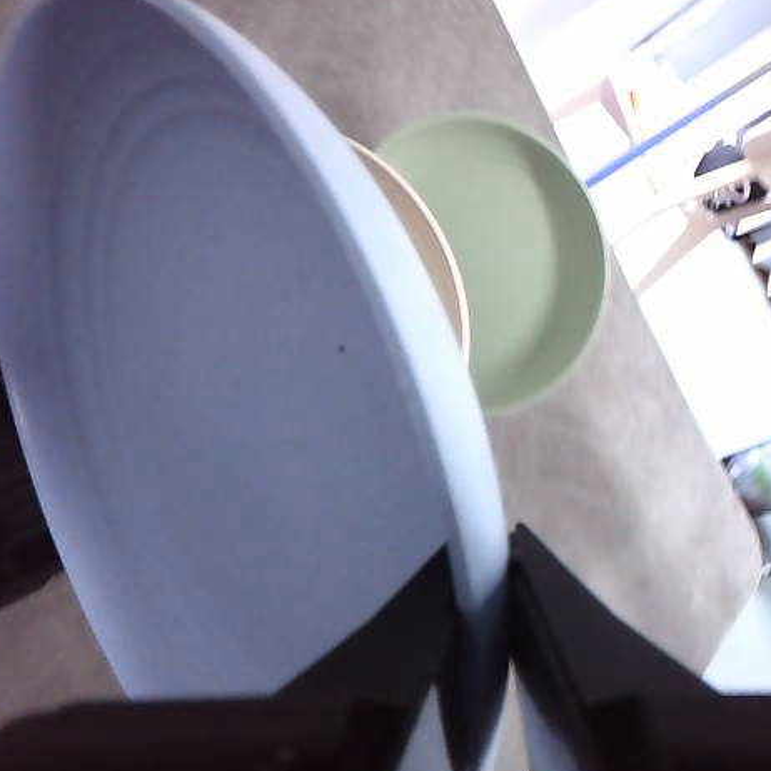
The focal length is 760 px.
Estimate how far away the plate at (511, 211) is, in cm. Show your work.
Real size ≈ 17.6 cm
Opposite edges: (459, 115), (565, 375)
Size in pixels = √((565 - 459)² + (375 - 115)²) = 281 px
Distance from the camera = focal length · real size / size in pixels = 760 · 17.6 / 281 = 47.6 cm
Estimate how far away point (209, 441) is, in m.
0.191
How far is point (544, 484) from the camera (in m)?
0.661
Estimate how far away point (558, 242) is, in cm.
50.1
